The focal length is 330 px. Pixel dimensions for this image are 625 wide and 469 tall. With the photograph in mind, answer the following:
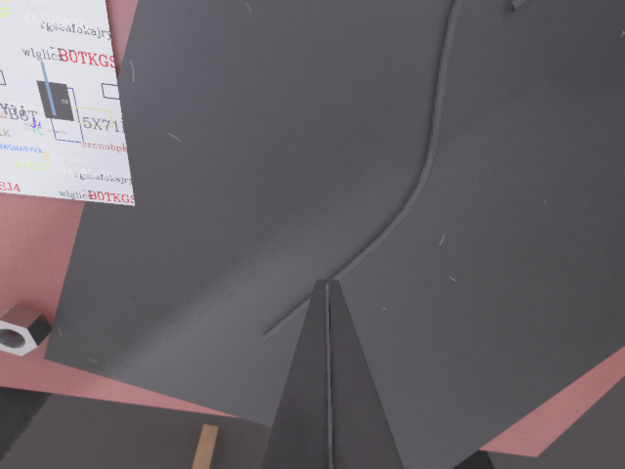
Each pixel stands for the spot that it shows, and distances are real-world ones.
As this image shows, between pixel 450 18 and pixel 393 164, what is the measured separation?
0.063m

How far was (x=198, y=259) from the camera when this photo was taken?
0.618 feet

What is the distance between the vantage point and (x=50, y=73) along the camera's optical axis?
0.461ft

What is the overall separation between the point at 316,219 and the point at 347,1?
0.318 ft

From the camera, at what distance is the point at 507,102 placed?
15.1 centimetres

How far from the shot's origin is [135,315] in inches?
8.15

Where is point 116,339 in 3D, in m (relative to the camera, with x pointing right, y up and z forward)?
(-0.128, -0.069, 0.217)

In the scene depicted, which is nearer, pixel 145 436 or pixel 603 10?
pixel 603 10

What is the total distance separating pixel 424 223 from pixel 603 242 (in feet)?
0.350

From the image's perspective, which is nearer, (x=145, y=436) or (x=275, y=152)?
(x=275, y=152)

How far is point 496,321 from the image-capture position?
0.218m

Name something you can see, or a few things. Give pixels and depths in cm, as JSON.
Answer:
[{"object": "nut", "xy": [23, 324], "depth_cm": 19.3}]

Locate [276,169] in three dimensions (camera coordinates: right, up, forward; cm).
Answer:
(-1.8, 3.2, 16.4)

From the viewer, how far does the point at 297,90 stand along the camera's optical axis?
0.147 m

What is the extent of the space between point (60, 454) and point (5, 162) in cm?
202.1

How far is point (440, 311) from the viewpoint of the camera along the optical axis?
0.212 m

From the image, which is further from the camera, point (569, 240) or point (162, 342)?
point (162, 342)

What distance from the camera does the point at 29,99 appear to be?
14.5 cm
